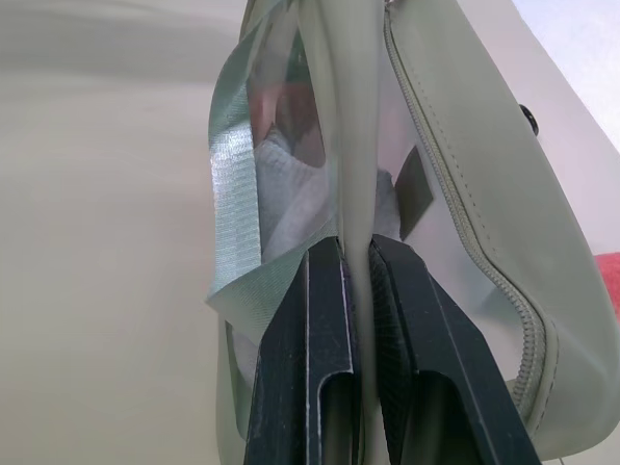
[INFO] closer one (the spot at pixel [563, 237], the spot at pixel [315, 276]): The spot at pixel [315, 276]
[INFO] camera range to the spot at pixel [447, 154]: 105 millimetres
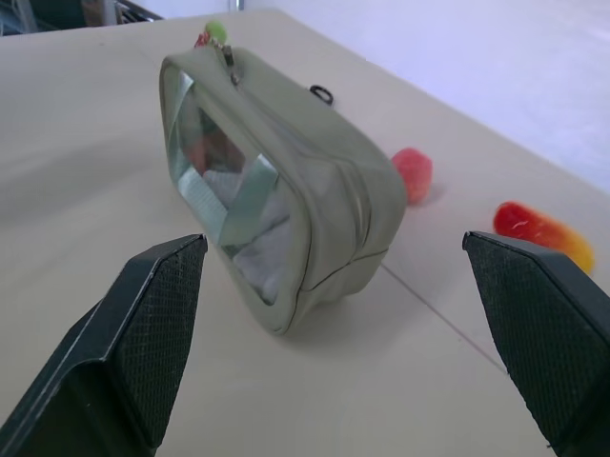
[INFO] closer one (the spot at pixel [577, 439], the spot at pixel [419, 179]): The spot at pixel [577, 439]
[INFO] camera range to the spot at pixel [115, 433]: 62 millimetres
